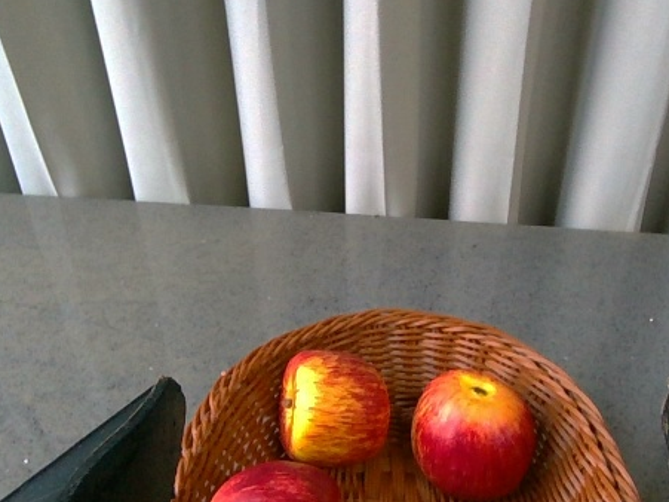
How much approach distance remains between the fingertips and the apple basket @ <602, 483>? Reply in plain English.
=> Only counting the approach direction, the apple basket @ <602, 483> is forward of the fingertip plane by 0.127 metres.
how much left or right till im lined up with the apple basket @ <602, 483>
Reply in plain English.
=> The side offset from the fingertips to the apple basket @ <602, 483> works out to 0.112 metres right.
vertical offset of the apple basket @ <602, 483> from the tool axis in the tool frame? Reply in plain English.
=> The gripper's vertical error to the apple basket @ <602, 483>, expressed in its own frame, is 0.170 metres down.
